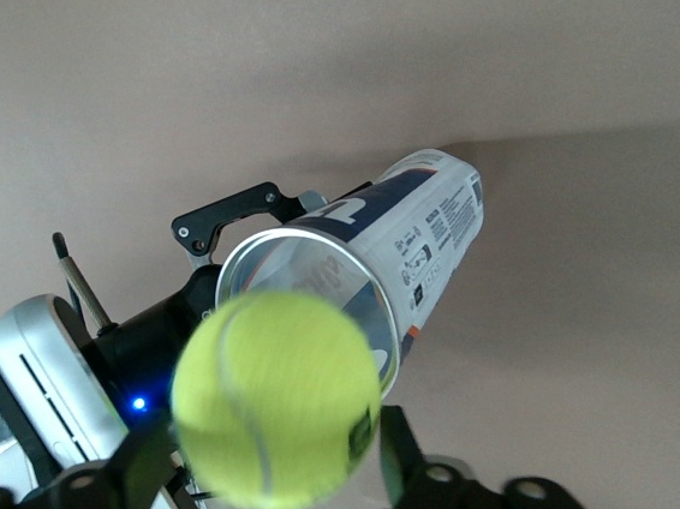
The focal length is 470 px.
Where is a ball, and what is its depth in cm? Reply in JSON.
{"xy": [278, 403], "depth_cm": 13.0}
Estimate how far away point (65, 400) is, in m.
0.168
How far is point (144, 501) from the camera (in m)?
0.129
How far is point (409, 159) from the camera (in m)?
0.300
